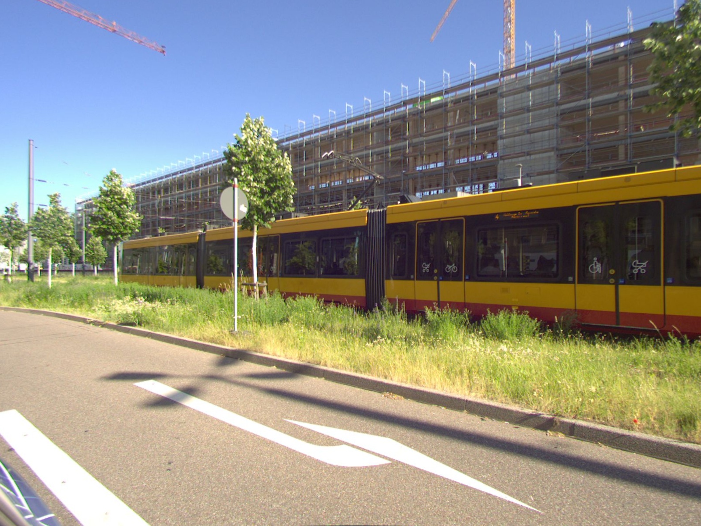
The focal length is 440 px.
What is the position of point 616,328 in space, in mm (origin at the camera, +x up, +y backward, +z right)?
(-1258, -8517, 5223)

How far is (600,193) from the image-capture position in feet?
28.6

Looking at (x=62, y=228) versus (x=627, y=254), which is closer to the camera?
(x=627, y=254)

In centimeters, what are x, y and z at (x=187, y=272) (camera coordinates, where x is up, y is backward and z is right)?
(-47, -2171, -803)

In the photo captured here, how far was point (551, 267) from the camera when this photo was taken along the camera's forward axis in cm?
977

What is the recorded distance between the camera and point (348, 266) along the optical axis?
13721mm

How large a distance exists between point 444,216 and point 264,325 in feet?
17.5

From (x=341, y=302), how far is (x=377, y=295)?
156cm

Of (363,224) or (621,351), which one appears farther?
(363,224)

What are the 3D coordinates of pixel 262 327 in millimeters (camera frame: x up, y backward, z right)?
(-1320, -9270, -1853)

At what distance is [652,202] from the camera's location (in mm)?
8047

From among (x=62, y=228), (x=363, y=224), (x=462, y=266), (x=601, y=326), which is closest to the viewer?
(x=601, y=326)

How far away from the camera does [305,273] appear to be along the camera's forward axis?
15236 millimetres

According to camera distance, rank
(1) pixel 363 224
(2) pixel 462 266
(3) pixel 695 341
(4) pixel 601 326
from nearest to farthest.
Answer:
(3) pixel 695 341 < (4) pixel 601 326 < (2) pixel 462 266 < (1) pixel 363 224

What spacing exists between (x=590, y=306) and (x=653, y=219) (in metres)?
1.95

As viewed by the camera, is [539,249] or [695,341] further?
[539,249]

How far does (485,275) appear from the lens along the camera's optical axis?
1059 cm

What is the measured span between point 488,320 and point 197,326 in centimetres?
659

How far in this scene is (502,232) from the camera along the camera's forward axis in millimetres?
10951

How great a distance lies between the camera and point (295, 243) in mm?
15632

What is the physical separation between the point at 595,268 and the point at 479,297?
2.62 meters

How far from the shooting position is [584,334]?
8.77 m

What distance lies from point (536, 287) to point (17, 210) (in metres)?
36.7
